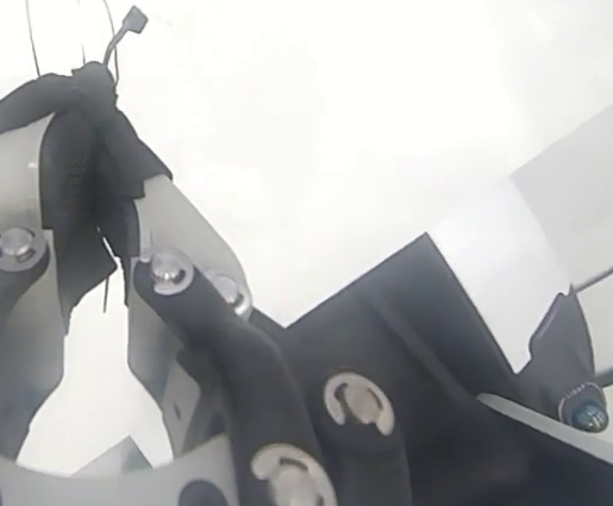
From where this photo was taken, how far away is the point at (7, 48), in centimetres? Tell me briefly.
The depth is 23.2 cm.
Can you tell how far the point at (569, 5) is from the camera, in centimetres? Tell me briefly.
35.9 cm or so.
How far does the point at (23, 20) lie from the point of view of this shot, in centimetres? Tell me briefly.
The point at (23, 20) sits about 23.1 cm away.
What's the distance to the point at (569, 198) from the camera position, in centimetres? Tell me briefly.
Depth: 129.8 cm.
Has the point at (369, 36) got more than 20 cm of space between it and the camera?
yes
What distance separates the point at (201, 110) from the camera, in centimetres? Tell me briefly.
Estimated at 28.8 cm.
